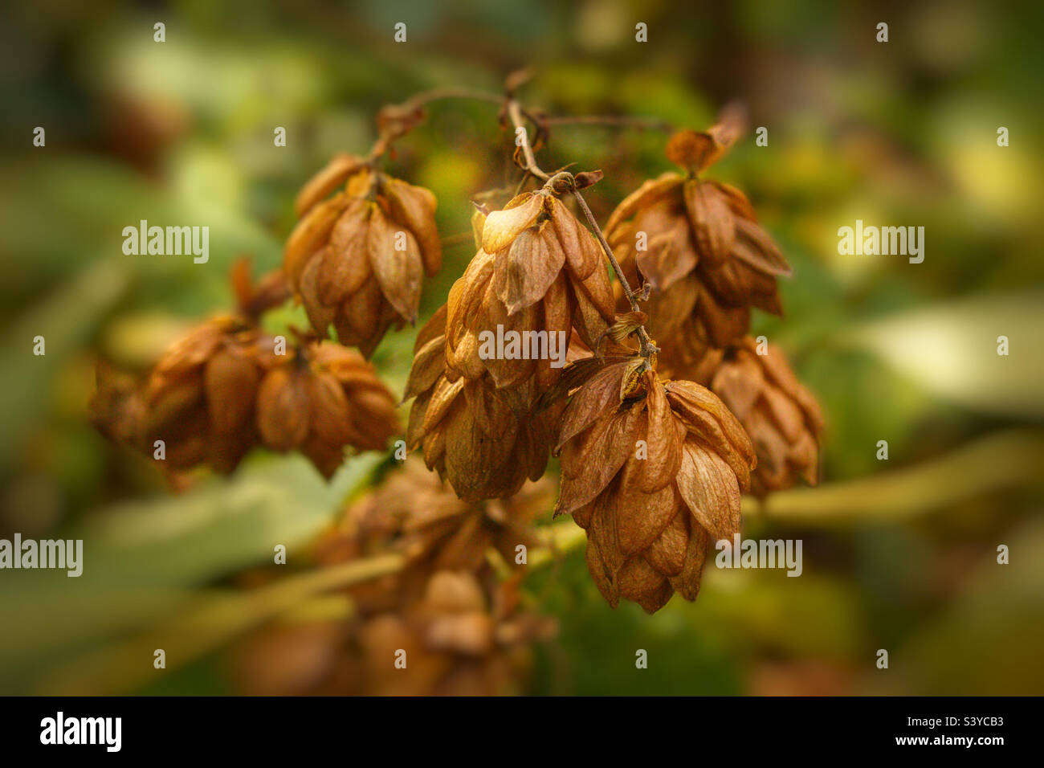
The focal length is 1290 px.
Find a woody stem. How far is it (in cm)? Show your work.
Position in the image: (591, 222)
Edge pixels: (507, 103), (656, 351)
Apparent size = √((656 - 507)² + (351 - 103)²) = 289 px
Physical size ≈ 4.5 cm
Distance = focal length · physical size / apparent size = 1290 · 4.5 / 289 = 20.1 cm
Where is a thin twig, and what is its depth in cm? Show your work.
Position in the image: (612, 121)
Edge pixels: (543, 118), (674, 127)
Apparent size = √((674 - 543)² + (127 - 118)²) = 131 px
Physical size ≈ 2.4 cm
Distance = focal length · physical size / apparent size = 1290 · 2.4 / 131 = 23.6 cm
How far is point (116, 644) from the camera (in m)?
0.345
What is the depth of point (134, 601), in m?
0.344
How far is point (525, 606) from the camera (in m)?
0.268
